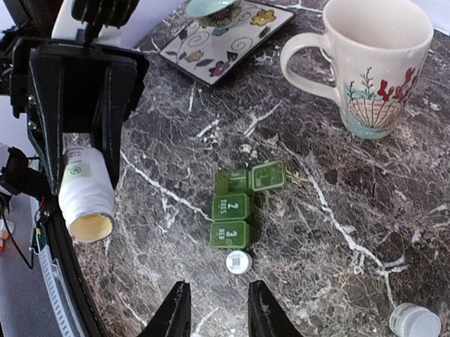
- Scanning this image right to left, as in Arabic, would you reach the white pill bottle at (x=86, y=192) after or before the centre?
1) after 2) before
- 1)
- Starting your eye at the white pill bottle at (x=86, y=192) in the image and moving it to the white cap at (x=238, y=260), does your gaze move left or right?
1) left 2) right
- 2)
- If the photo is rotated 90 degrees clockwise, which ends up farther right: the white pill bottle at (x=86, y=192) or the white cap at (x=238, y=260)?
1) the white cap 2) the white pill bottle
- 2)
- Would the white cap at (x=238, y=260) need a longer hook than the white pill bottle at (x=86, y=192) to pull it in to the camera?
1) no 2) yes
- 2)
